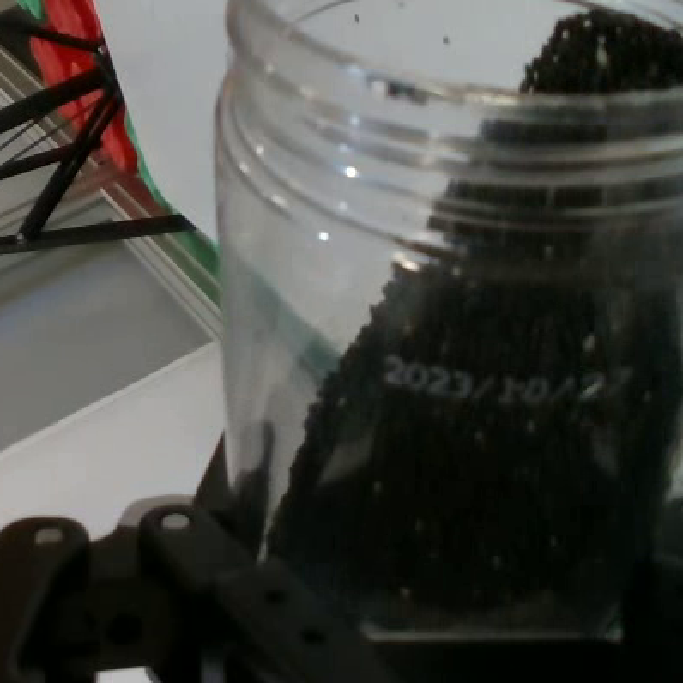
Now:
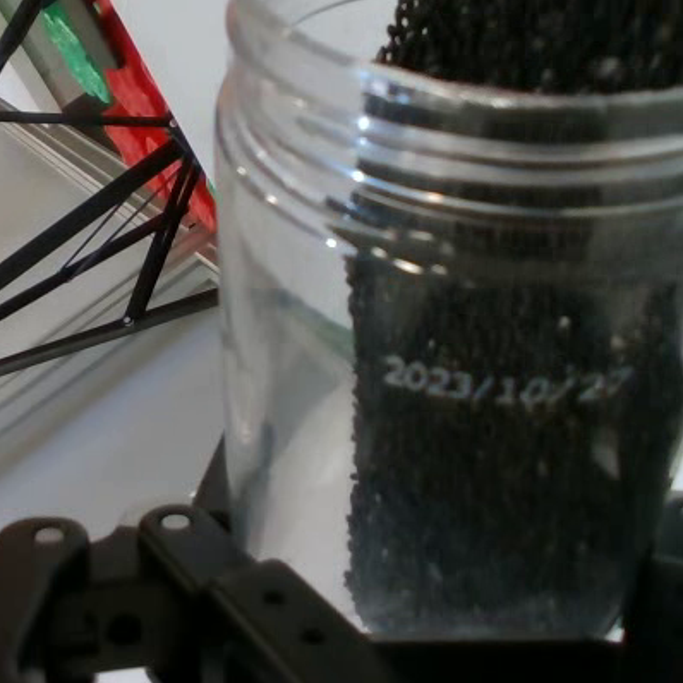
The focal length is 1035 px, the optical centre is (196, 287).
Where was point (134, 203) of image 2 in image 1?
[45, 126]
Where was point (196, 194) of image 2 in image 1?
[111, 130]
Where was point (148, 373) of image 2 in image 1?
[30, 300]
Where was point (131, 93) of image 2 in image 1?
[64, 12]
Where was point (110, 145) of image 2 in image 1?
[31, 63]
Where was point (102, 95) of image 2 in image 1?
[34, 10]
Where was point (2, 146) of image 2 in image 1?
out of view
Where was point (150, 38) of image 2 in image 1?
out of view
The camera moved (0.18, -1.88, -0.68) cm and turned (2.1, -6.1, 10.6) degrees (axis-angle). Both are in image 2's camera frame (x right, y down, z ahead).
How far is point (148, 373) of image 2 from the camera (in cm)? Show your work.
Match in image 1: (30, 300)
Lens distortion: small
Corrected for the turn = (30, 300) rotated by (-2.1, 6.1, -10.6) degrees = (149, 357)
Shift in y = 357 - 373 = -16 px
Pixels from centre = 357 - 287 = 70 px
Depth = (focal length × move down - pixels from centre × move ahead) / shift = (1035 × (-1.88) - 70 × (-0.68)) / (-16) = (-1945.8 - (-47.6)) / (-16) = -1898.2 / (-16) = 118.6 cm
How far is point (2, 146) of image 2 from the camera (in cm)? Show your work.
Match in image 1: out of view, so can't triangulate
Depth ≈ 191.3 cm
